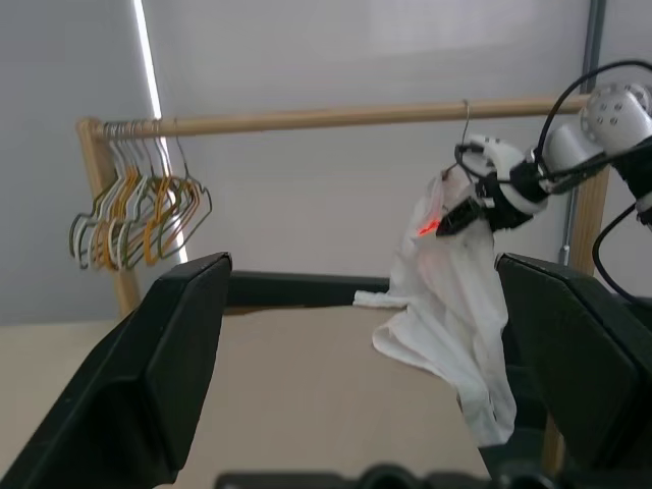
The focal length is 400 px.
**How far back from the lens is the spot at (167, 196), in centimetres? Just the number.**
65.9

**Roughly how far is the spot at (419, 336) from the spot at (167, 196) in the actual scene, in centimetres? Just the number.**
45.2

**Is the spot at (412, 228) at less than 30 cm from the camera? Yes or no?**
No.

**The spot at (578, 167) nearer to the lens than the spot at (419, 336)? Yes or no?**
Yes.

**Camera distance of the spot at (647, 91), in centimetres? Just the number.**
35.2

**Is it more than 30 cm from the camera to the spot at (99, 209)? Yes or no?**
Yes.

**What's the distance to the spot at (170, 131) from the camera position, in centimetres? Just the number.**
62.1

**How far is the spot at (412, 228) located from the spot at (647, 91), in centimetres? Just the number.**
33.5

